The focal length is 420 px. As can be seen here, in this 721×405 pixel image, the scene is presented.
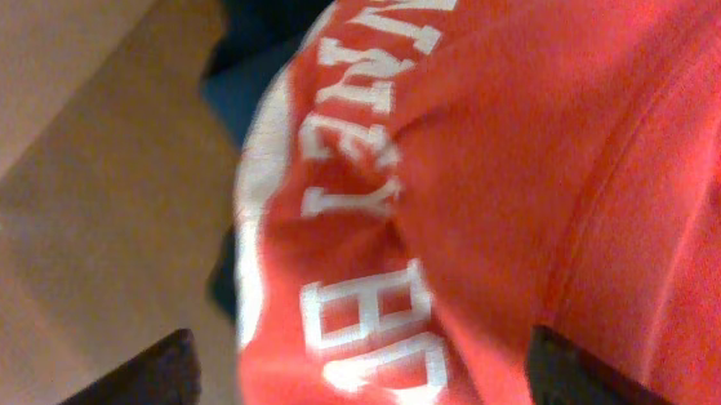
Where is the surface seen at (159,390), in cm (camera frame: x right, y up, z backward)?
(-3.8, -3.5, -7.8)

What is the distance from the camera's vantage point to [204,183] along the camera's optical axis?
0.27m

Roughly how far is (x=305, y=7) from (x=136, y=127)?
0.14 m

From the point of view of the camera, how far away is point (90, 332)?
10.63 inches

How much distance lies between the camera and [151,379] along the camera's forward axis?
2.97 inches

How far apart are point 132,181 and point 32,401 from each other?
15.3cm

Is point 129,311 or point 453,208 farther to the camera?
point 129,311

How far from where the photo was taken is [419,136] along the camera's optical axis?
0.414 ft

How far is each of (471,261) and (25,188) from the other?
1.068 ft

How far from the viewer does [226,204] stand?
10.28 inches

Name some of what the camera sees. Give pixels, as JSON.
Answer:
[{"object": "red shirt", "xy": [494, 201]}]

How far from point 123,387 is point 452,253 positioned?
8.1cm

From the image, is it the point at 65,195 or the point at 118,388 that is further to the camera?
the point at 65,195

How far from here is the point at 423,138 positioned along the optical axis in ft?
0.41

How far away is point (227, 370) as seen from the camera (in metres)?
0.24

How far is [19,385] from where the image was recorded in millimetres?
272

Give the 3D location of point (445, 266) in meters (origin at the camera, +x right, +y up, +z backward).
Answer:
(0.024, -0.018, -0.116)

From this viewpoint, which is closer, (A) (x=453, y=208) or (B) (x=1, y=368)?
(A) (x=453, y=208)
